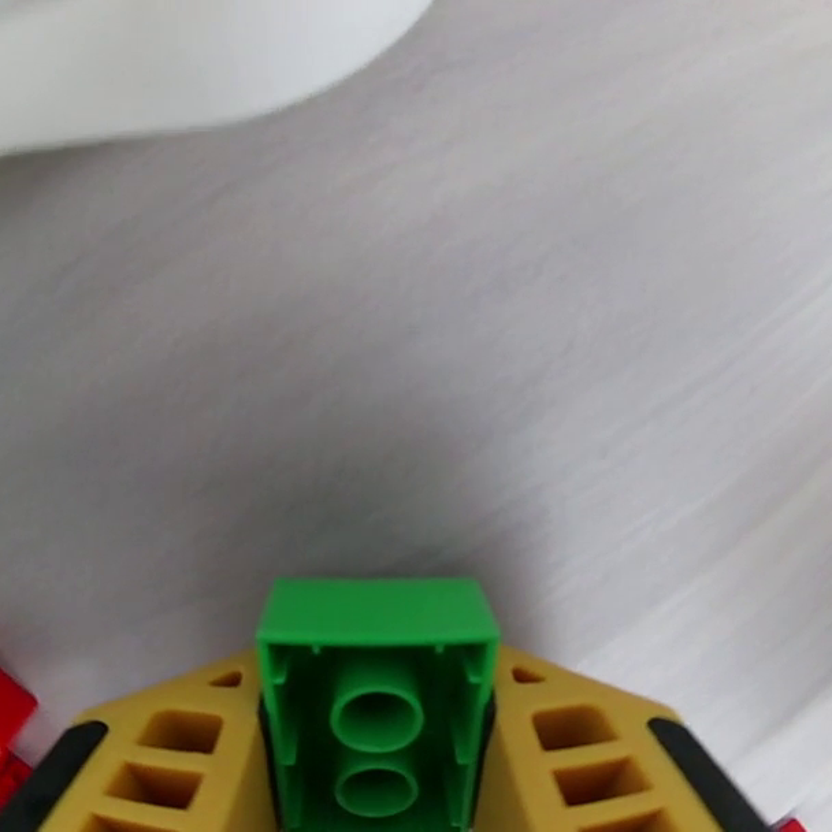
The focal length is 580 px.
the white bin at pixel 67,67 observed depth ... 5.8 centimeters
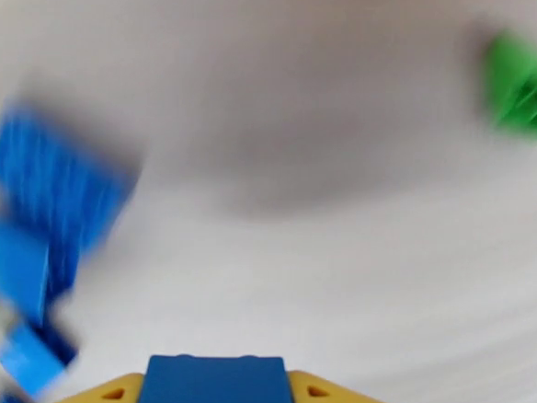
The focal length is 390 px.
the lone green lego observed depth ... 10.8 centimeters
